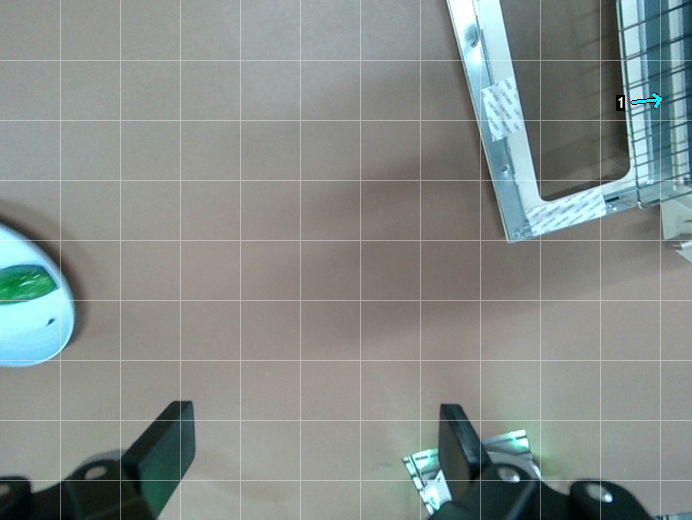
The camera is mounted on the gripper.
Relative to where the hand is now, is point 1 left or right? right
